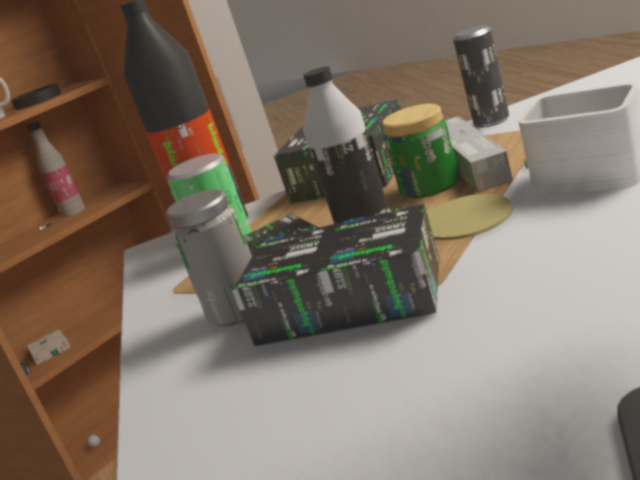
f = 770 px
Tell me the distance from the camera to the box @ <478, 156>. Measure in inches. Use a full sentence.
The box @ <478, 156> has a depth from the camera of 34.5 inches.
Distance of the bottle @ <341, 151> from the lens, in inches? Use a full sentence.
The bottle @ <341, 151> lies at roughly 32.5 inches from the camera.
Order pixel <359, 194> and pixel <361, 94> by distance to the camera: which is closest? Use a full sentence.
Between pixel <359, 194> and pixel <361, 94>, the one that comes first in depth is pixel <359, 194>.
